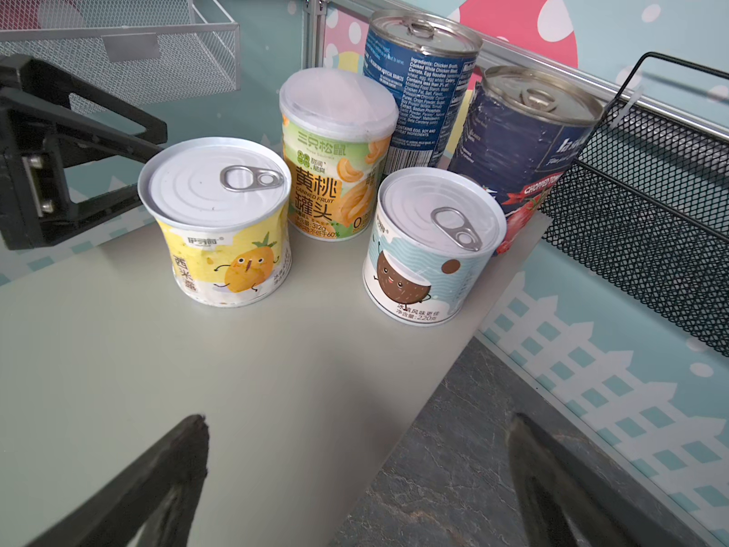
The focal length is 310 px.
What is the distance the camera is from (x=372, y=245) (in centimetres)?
19.0

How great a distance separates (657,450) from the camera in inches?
20.43

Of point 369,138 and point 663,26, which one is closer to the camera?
point 369,138

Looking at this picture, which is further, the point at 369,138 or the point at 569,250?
the point at 569,250

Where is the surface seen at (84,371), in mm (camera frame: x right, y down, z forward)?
(-138, 45, 149)

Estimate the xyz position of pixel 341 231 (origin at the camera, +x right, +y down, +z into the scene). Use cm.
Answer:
(-1.7, -3.0, 22.7)

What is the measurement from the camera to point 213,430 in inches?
5.72

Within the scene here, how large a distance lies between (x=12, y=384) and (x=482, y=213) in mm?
251

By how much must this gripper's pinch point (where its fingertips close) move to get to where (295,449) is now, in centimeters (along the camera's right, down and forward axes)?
(-2.9, 3.1, 5.1)

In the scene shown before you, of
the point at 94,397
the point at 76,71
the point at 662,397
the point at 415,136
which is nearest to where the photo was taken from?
the point at 94,397

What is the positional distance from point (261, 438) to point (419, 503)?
39.9 cm

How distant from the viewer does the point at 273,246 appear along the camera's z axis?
0.545 feet

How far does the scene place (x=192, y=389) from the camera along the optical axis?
0.505 feet

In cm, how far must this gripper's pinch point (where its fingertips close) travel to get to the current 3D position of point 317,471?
6.3

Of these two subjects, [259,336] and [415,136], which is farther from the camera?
[415,136]

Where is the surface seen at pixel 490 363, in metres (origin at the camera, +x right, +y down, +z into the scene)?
(0.243, 0.161, 0.603)

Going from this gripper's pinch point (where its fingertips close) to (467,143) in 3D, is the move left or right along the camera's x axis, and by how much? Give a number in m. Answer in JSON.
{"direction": "right", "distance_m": 0.073}

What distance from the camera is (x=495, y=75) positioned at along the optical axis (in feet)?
0.639

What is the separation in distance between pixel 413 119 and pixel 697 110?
33.4 centimetres

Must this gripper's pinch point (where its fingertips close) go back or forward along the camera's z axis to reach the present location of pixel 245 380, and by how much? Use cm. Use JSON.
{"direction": "forward", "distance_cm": 6.5}

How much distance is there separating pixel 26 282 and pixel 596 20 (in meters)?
0.563

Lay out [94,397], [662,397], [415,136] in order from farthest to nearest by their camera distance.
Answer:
[662,397], [415,136], [94,397]

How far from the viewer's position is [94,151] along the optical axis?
8.97 inches

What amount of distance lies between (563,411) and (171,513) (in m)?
0.680

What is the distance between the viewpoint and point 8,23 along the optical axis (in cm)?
33.0

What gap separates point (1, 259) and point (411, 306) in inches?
26.67

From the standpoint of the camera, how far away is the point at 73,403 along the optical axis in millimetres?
141
